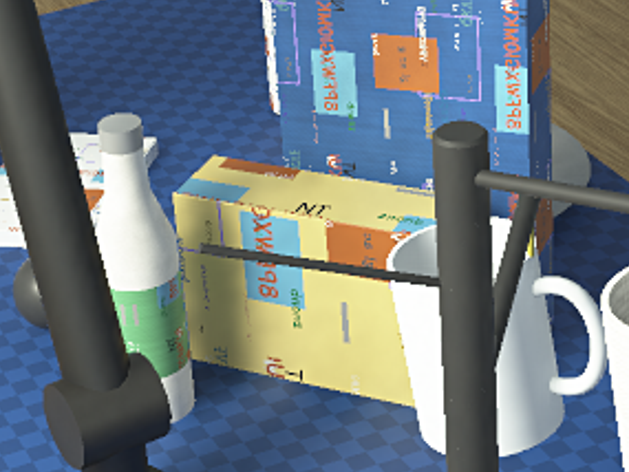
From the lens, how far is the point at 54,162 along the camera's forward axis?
1340 millimetres

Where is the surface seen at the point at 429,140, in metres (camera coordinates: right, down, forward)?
(0.080, -0.068, 1.539)

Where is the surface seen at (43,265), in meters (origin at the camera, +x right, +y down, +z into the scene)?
(-0.171, 0.019, 1.357)

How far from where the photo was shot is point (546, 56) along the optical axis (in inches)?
60.19

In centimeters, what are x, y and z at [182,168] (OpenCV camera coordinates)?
(-11.6, -5.9, 190.6)

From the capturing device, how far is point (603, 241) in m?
1.747

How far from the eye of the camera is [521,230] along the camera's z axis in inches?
46.64

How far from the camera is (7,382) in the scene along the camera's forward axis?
162.2 centimetres

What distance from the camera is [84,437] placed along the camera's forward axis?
1.364 meters

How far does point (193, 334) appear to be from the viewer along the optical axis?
5.318 ft

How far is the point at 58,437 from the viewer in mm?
1402

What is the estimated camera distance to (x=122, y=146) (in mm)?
1463
